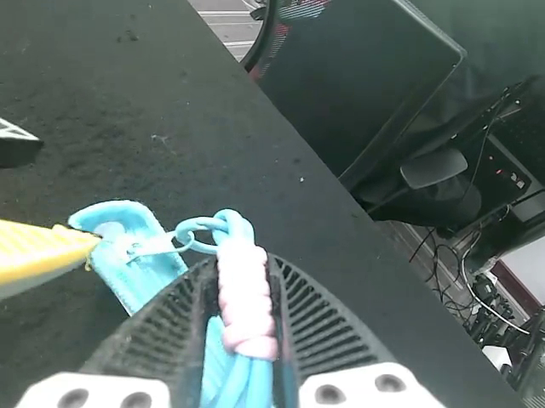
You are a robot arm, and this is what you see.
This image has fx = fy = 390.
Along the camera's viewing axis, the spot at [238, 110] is 20 inches out.
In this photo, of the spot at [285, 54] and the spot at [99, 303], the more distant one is the spot at [285, 54].
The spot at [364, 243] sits 19 inches from the camera.
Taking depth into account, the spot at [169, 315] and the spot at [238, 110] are 17 inches apart.
